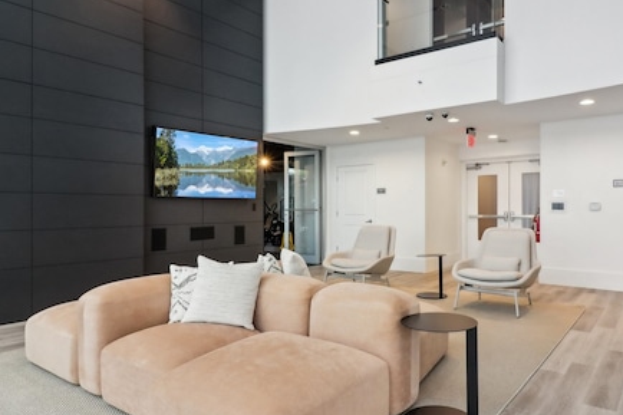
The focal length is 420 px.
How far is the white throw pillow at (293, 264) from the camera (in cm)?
335.4
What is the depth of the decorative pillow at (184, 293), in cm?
287.1
